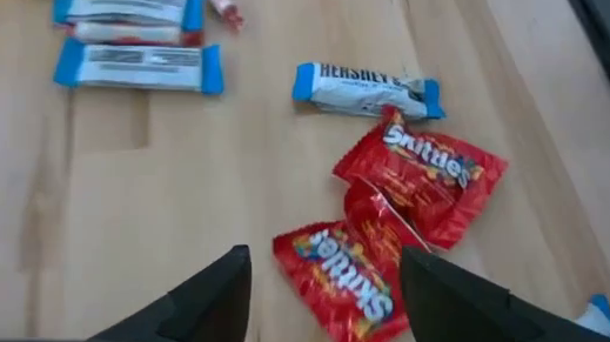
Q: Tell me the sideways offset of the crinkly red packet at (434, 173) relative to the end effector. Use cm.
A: 6.9 to the right
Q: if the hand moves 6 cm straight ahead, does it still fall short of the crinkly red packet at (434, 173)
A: yes
